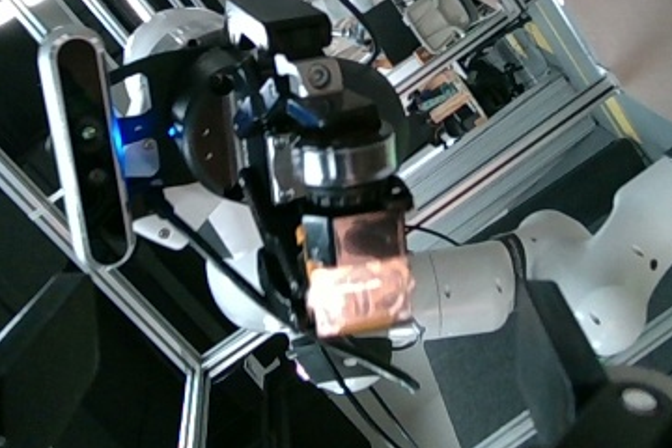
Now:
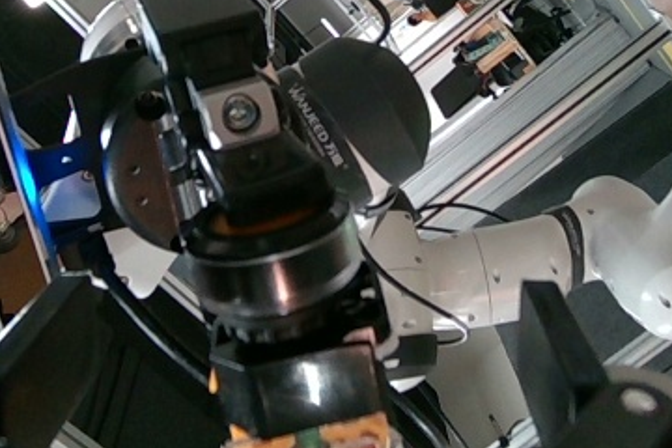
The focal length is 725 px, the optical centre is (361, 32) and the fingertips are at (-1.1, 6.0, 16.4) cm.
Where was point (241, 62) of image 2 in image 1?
[315, 46]
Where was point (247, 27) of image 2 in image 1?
[320, 23]
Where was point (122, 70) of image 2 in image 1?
[190, 60]
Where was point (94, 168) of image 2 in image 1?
[159, 136]
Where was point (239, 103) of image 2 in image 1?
[318, 70]
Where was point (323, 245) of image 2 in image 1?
[374, 149]
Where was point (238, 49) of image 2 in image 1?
[313, 38]
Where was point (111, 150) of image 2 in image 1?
[188, 116]
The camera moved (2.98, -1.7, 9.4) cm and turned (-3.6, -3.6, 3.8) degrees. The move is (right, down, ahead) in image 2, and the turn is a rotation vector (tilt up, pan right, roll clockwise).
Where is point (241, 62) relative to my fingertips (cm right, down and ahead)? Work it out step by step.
In image 1: (315, 46)
Lens distortion: small
With the camera's turn undone = (315, 46) rotated by (3.6, 3.6, -3.8) degrees = (360, 2)
Disparity in x = 360 - 241 = 119 px
Pixels from centre = 360 - 361 = -1 px
Depth = (focal length * move right - pixels from centre * move ahead) / disparity = (725 * 2.98 - (-1) * 9.4) / 119 = (2160.5 - (-9.4)) / 119 = 2169.9 / 119 = 18.2 cm
Right of the camera = (x - centre x) * depth / focal length = (241 - 361) * 18.2 / 725 = -3.0 cm
Down from the camera = (y - centre y) * depth / focal length = (62 - 32) * 18.2 / 725 = 0.8 cm
From the fingertips = (right, down, depth) - fingertips = (-3.0, 0.8, 18.2) - (-1.1, 6.0, 16.4) = (-1.9, -5.2, 1.8) cm
Would the fingertips close on that exact spot? no
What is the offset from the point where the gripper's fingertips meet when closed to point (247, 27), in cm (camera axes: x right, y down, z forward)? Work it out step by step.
In image 1: (320, 23)
Lens distortion: small
With the camera's turn undone = (320, 23) rotated by (3.6, 3.6, -3.8) degrees = (364, -21)
Disparity in x = 364 - 247 = 117 px
Pixels from centre = 364 - 361 = 3 px
Depth = (focal length * move right - pixels from centre * move ahead) / disparity = (725 * 2.98 - 3 * 9.4) / 117 = (2160.5 - 28.2) / 117 = 2132.3 / 117 = 18.2 cm
Right of the camera = (x - centre x) * depth / focal length = (247 - 361) * 18.2 / 725 = -2.9 cm
Down from the camera = (y - centre y) * depth / focal length = (27 - 32) * 18.2 / 725 = -0.1 cm
From the fingertips = (right, down, depth) - fingertips = (-2.9, -0.1, 18.2) - (-1.1, 6.0, 16.4) = (-1.8, -6.1, 1.8) cm
Would the fingertips close on that exact spot? no
